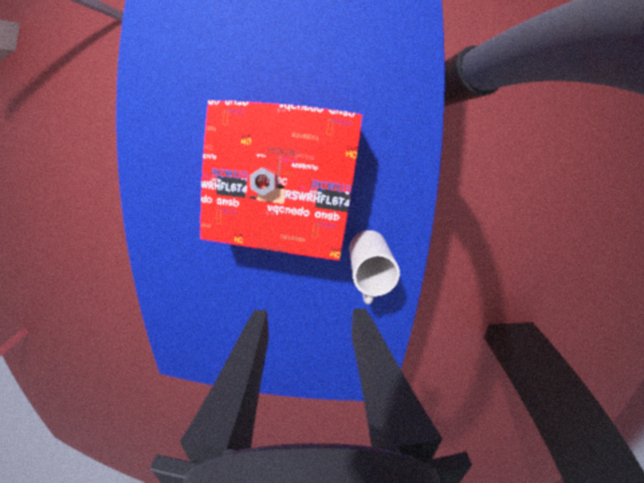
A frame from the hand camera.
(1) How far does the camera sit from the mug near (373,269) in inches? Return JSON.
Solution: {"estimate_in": 19.8}
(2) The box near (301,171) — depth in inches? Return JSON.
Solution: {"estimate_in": 15.1}
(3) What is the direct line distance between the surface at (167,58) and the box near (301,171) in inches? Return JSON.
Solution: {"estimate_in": 13.6}
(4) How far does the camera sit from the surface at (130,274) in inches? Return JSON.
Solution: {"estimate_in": 62.3}
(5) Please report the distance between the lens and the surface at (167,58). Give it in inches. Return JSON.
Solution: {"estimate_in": 16.1}
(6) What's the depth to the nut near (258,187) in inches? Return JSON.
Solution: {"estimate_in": 14.9}
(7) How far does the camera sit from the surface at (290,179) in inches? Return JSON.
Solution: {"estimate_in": 15.2}
